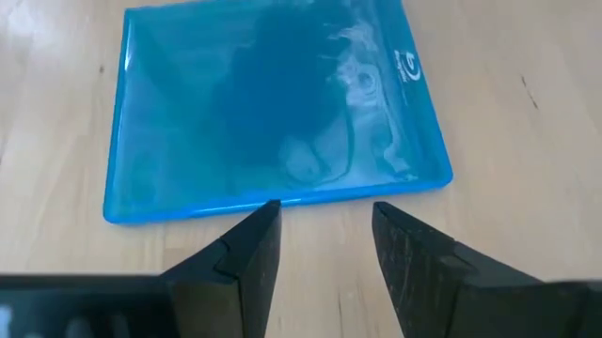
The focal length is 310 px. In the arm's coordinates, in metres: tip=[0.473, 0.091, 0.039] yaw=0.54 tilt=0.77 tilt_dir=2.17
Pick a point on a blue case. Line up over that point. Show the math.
Blue case: pixel (275, 109)
Spot straight below the gripper: (328, 241)
Gap right in the image: about -0.028 m
Gap up in the image: about 0.074 m
Image right, in the arm's axes = (cos(yaw), sin(yaw)) = (cos(0.54), sin(0.54)) = (0.858, 0.514)
Image up, in the arm's axes = (-sin(yaw), cos(yaw)) = (-0.514, 0.858)
Move = gap right * image right + gap up * image up = -0.028 * (0.858, 0.514) + 0.074 * (-0.514, 0.858) = (-0.062, 0.049) m
Target = tip + move = (0.473, 0.091) + (-0.062, 0.049) = (0.411, 0.140) m
Distance to move = sqrt((-0.062)^2 + 0.049^2) = 0.079 m
Lined up to begin with (within 0.02 m)? 0.079 >= 0.02, so no
